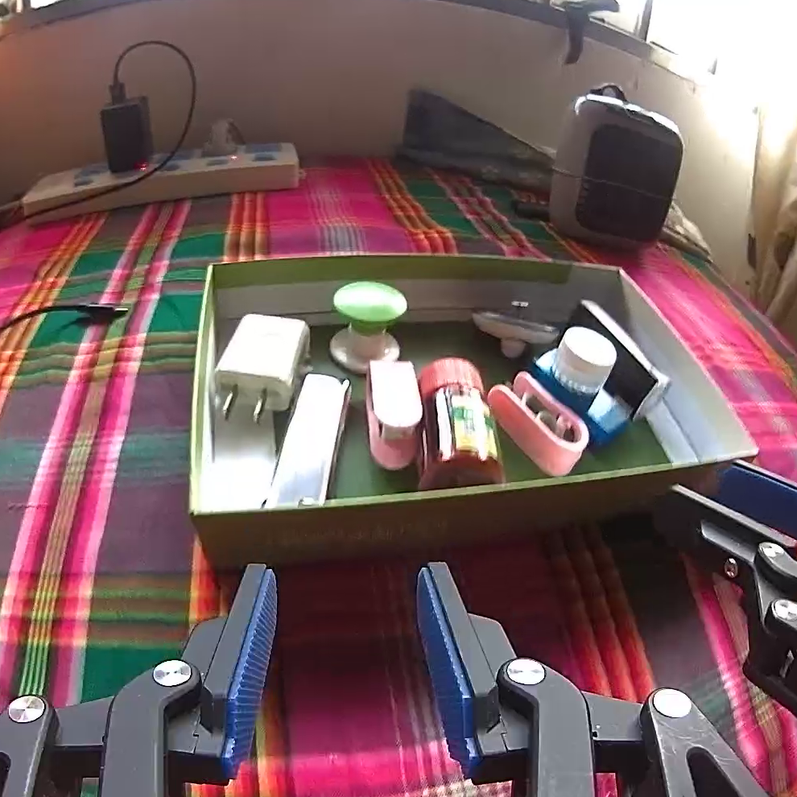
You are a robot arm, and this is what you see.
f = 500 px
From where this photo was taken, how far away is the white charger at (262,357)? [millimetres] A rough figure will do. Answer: I'd say 203 mm.
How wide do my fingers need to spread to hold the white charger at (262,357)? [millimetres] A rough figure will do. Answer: I'd put it at 36 mm.
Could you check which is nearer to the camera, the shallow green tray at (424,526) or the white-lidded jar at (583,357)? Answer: The shallow green tray, I think.
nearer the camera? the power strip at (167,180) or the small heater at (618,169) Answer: The small heater is closest.
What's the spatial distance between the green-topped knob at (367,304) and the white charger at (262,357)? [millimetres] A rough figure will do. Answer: About 53 mm, straight-line.
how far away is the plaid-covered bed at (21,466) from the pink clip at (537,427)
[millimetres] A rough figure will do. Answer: approx 223 mm
